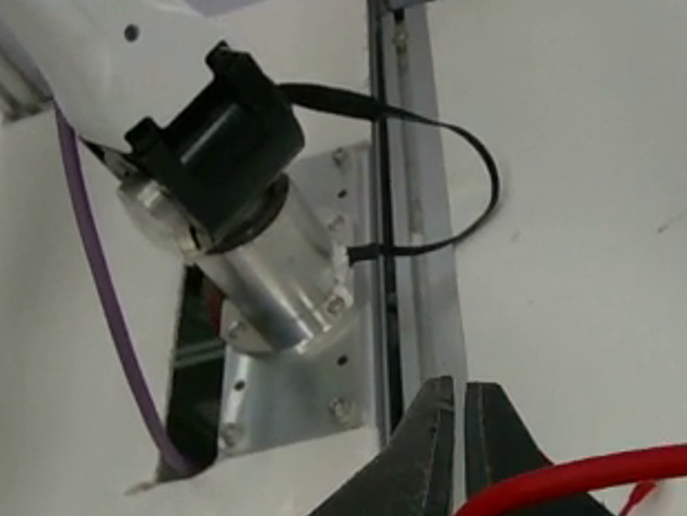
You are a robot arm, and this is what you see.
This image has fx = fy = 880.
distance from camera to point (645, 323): 41.3 cm
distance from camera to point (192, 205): 38.4 cm
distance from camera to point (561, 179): 48.8 cm
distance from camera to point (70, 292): 59.5 cm
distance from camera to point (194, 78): 37.0 cm
